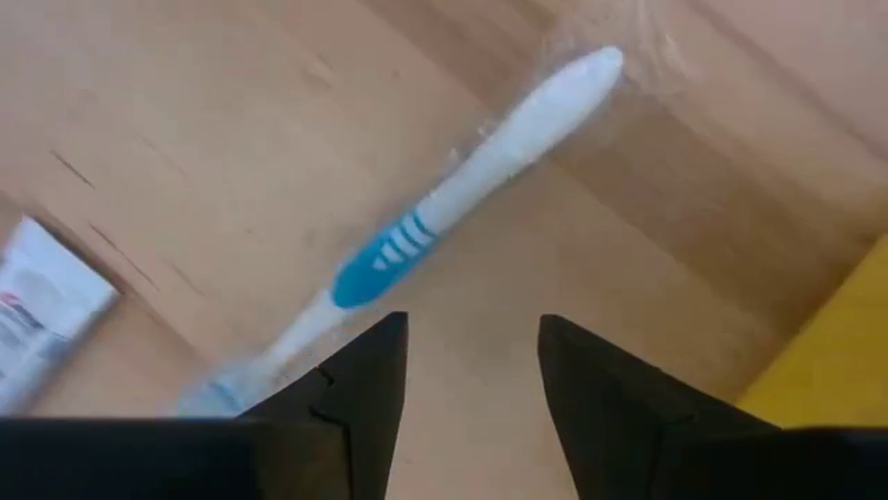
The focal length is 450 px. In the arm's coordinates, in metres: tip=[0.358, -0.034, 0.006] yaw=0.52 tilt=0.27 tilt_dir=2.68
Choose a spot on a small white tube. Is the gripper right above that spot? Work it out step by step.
Small white tube: at (42, 313)
Where the gripper would land: (486, 311)
Offset right in the image ~ -0.134 m
Offset up in the image ~ -0.004 m
Image right, in the arm's axes = (cos(yaw), sin(yaw)) = (cos(0.52), sin(0.52)) = (0.868, 0.497)
Image up, in the arm's axes = (-sin(yaw), cos(yaw)) = (-0.497, 0.868)
Move = offset right * image right + offset up * image up = -0.134 * (0.868, 0.497) + (-0.004) * (-0.497, 0.868) = (-0.114, -0.070) m
New position = tip + move = (0.358, -0.034) + (-0.114, -0.070) = (0.244, -0.104) m
Distance to move = sqrt((-0.114)**2 + (-0.070)**2) = 0.134 m
Lined up (within 0.02 m)? 0.134 >= 0.02, so no
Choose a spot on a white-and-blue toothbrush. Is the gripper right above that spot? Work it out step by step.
White-and-blue toothbrush: at (444, 222)
Where the gripper would land: (486, 311)
Offset right in the image ~ -0.011 m
Offset up in the image ~ 0.025 m
Image right, in the arm's axes = (cos(yaw), sin(yaw)) = (cos(0.52), sin(0.52)) = (0.868, 0.497)
Image up, in the arm's axes = (-sin(yaw), cos(yaw)) = (-0.497, 0.868)
Move = offset right * image right + offset up * image up = -0.011 * (0.868, 0.497) + 0.025 * (-0.497, 0.868) = (-0.022, 0.016) m
New position = tip + move = (0.358, -0.034) + (-0.022, 0.016) = (0.336, -0.018) m
Distance to move = sqrt((-0.022)**2 + 0.016**2) = 0.027 m
Lined up (within 0.02 m)? 0.027 >= 0.02, so no
